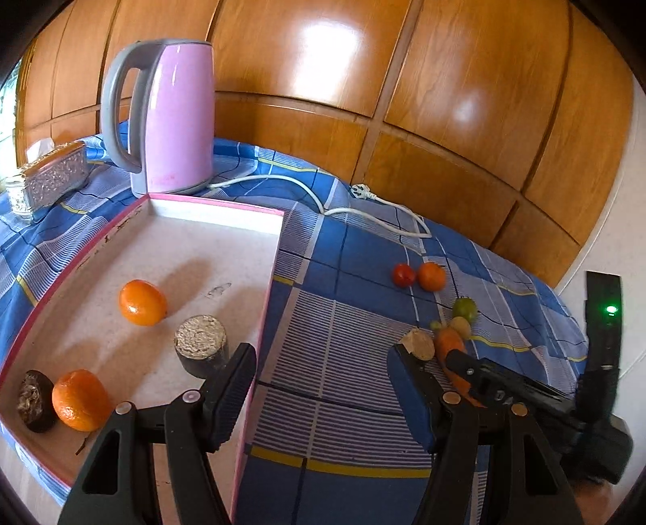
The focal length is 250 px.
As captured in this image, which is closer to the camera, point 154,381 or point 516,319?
point 154,381

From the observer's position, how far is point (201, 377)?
13.8 cm

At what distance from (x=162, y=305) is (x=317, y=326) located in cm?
12.6

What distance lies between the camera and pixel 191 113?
0.24m

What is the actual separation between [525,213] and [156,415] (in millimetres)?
719

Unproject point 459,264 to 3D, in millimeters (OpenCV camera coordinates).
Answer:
(242, -30, 385)

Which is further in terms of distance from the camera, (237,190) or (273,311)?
(237,190)

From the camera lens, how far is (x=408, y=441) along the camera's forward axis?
0.14m

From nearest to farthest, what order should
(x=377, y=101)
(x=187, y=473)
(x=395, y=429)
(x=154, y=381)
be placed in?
(x=187, y=473)
(x=154, y=381)
(x=395, y=429)
(x=377, y=101)

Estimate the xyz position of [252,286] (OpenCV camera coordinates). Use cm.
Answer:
(-6.0, 0.4, 21.5)

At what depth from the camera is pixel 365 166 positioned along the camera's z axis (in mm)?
461

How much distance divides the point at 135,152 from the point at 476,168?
0.62m

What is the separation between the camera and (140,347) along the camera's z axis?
13.9 cm

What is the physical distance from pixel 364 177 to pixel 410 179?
97 millimetres

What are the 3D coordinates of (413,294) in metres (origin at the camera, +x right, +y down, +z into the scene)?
(0.112, 0.016, 0.287)

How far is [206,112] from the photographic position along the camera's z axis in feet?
0.86

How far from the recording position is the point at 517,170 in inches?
15.45

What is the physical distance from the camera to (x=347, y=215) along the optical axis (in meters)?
0.37

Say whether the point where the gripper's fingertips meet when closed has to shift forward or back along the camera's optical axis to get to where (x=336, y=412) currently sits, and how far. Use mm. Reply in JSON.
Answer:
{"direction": "forward", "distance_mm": 21}

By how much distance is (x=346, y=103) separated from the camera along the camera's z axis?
38.1 centimetres

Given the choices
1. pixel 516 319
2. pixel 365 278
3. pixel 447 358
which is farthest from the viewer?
pixel 516 319

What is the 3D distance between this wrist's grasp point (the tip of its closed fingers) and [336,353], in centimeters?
6.6

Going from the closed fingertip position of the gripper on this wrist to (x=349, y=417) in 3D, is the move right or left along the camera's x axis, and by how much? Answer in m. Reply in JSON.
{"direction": "right", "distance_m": 0.020}

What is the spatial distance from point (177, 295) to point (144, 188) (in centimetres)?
21.2

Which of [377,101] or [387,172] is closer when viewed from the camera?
[377,101]

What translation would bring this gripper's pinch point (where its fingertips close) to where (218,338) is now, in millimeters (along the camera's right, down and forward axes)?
(-61, -1, 7)

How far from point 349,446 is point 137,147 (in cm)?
39.8
